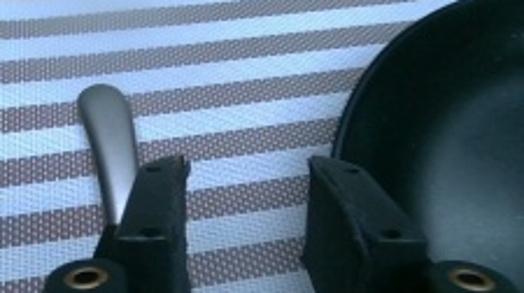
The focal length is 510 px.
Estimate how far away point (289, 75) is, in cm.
20.1
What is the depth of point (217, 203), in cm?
17.1
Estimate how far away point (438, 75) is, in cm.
17.9
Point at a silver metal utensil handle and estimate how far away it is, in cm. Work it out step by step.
Position in the image: (108, 140)
Endpoints: (91, 157), (137, 146)
Size in pixels = sqrt((137 - 91)**2 + (157 - 146)**2) = 47 px
Actual size ~ 1.6 cm
Distance from the camera = focal length * actual size / size in pixels = 510 * 1.6 / 47 = 17.4 cm
